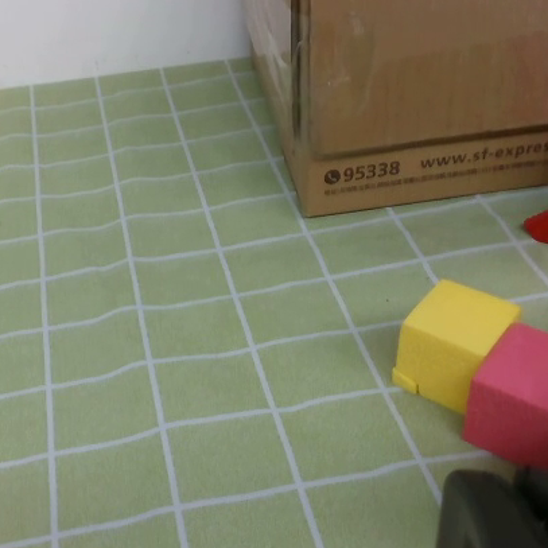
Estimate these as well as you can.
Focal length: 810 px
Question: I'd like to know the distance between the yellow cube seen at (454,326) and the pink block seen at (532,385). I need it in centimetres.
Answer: 4.0

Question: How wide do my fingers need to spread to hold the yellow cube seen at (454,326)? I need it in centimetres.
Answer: 3.5

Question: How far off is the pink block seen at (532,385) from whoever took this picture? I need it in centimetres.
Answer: 30.0

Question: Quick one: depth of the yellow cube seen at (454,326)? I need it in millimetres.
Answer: 328

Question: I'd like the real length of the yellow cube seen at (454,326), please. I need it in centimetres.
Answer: 5.0

